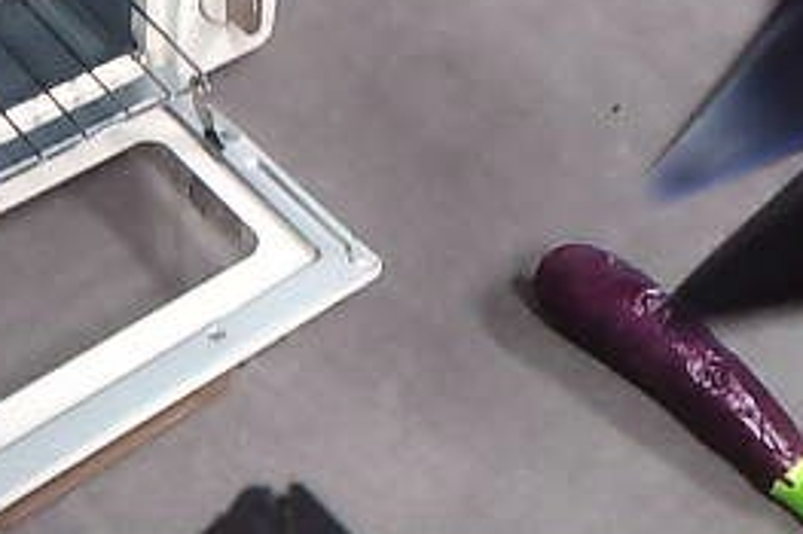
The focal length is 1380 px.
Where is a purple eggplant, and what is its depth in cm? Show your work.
Location: (685, 382)
Edges: (668, 409), (721, 342)
Size in pixels = √((721 - 668)² + (409 - 342)²) = 85 px
True size ≈ 3.9 cm
Distance from the camera = focal length · true size / size in pixels = 1380 · 3.9 / 85 = 63.3 cm
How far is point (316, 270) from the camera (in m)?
0.616
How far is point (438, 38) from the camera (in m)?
0.781
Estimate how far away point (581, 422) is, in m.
0.636
